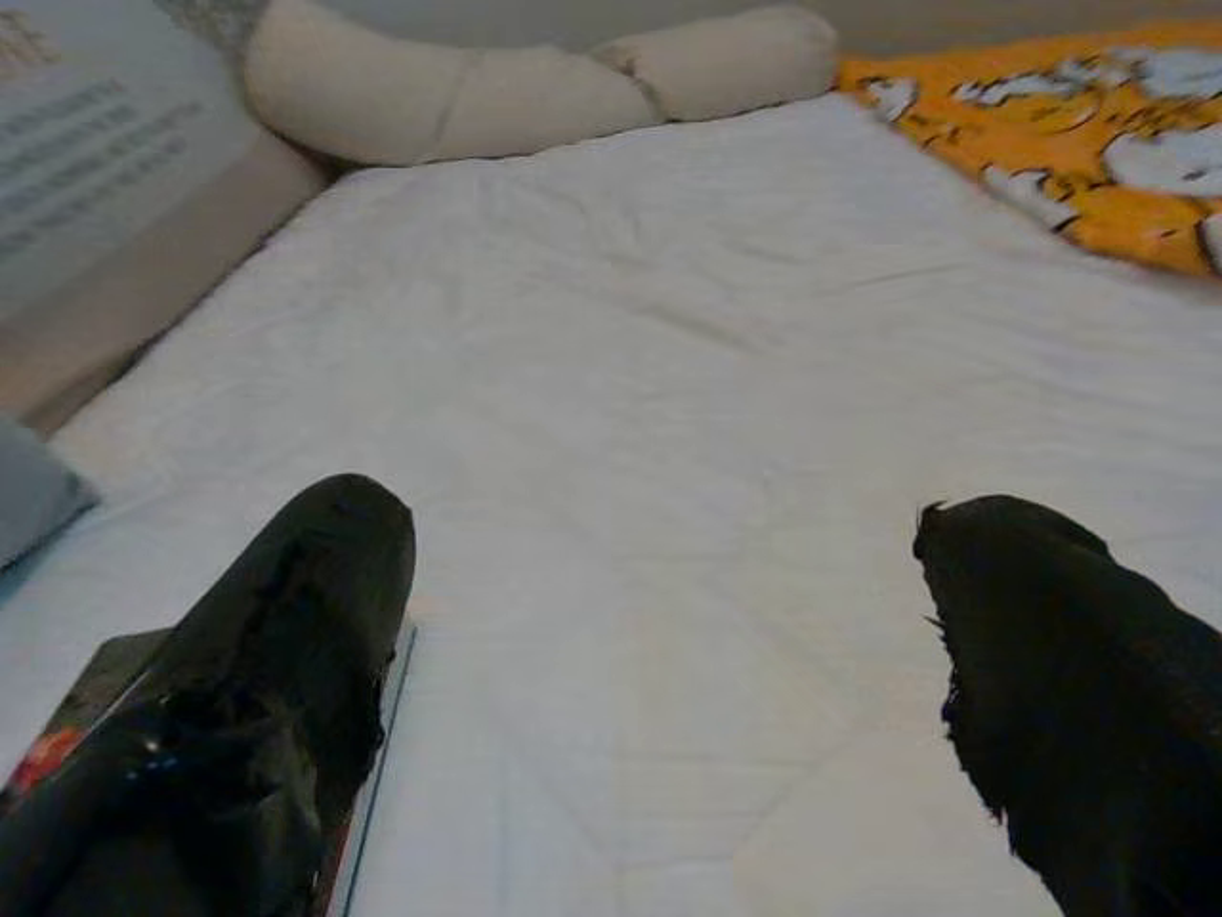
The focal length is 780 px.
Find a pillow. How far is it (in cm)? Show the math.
Pixel: (728, 65)
Opposite edges: (642, 84), (834, 42)
Size in the image = √((834 - 642)² + (84 - 42)²) = 197 px
True size ≈ 26.9 cm
Depth = focal length × true size / size in the image = 780 × 26.9 / 197 = 106.5 cm
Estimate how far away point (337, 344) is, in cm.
61.9
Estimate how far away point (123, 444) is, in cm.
53.2
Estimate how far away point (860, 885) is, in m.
0.24
